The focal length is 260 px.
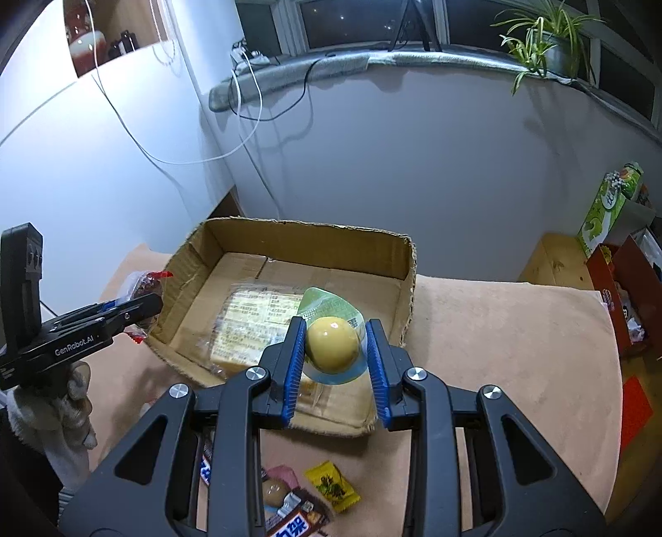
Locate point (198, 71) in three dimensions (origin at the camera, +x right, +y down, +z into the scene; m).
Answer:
(-0.366, -0.518, 0.478)

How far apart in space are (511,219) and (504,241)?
8.1cm

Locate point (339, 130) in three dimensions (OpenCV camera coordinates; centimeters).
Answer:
(1.5, -30.5, 54.2)

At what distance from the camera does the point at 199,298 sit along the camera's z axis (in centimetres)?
29.0

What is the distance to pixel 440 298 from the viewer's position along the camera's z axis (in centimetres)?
24.2

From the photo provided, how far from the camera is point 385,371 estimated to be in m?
0.080

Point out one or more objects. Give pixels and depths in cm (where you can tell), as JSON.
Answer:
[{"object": "yellow sachet", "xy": [331, 485]}, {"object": "packaged egg", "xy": [331, 343], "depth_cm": 10.6}, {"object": "chocolate bar", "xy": [294, 521]}, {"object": "box", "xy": [253, 314], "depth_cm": 22.0}, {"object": "green carton", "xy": [608, 207]}]

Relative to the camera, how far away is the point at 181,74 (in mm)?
438

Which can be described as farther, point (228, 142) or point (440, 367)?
point (228, 142)

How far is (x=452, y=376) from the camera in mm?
190

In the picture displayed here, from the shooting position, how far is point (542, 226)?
54.4 centimetres

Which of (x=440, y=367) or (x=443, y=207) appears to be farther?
(x=443, y=207)

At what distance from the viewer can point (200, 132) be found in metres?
0.569

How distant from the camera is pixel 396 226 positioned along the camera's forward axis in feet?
2.345

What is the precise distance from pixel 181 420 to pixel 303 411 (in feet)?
0.529

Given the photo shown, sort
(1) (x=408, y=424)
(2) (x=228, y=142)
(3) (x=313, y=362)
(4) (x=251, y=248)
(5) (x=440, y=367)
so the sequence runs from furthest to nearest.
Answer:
(2) (x=228, y=142) > (4) (x=251, y=248) > (5) (x=440, y=367) > (3) (x=313, y=362) > (1) (x=408, y=424)

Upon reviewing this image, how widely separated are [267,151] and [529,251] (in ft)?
2.743

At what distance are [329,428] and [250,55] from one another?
2.911 ft
